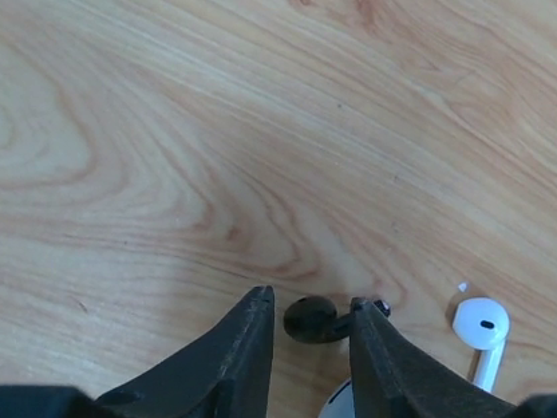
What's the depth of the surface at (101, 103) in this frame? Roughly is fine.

I'd estimate 15 centimeters.

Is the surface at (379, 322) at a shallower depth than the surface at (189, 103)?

yes

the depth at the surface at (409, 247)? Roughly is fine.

Somewhere near 16 centimeters.

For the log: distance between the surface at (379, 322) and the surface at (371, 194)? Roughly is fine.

They're about 5 centimeters apart.

